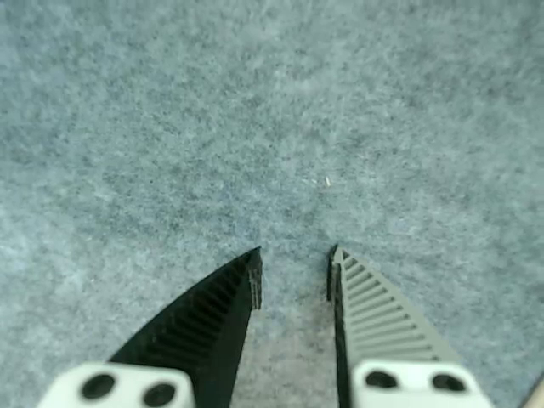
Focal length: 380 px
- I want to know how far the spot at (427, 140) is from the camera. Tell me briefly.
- The spot at (427, 140) sits 10.9 cm from the camera.
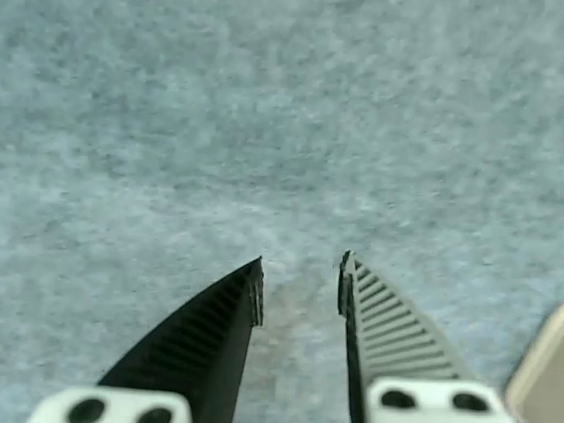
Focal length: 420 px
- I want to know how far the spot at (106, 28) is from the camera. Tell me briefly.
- The spot at (106, 28) sits 11.2 cm from the camera.
